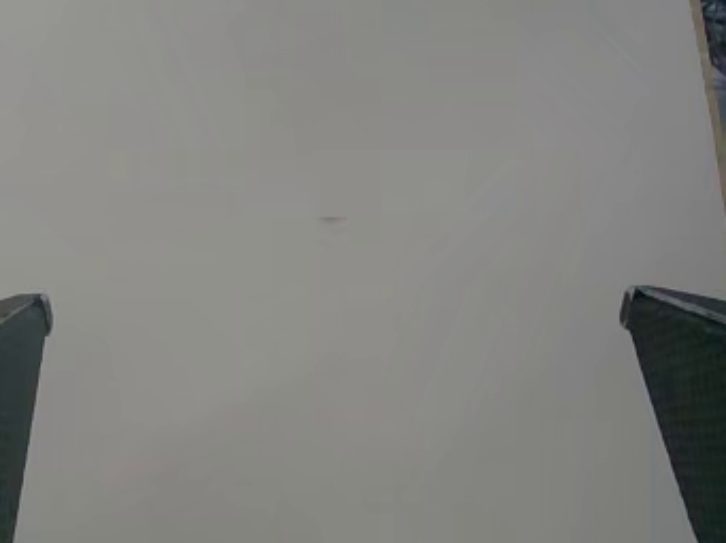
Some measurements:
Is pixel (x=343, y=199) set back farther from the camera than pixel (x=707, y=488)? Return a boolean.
true

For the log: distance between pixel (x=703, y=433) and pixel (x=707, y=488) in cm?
0.6 centimetres

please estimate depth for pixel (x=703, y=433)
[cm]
9.2 centimetres

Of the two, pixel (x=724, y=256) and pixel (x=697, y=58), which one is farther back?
pixel (x=697, y=58)

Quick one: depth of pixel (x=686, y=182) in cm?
25.2 centimetres

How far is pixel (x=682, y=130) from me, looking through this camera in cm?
26.5 centimetres

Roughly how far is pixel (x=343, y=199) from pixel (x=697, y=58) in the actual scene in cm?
13.9 centimetres

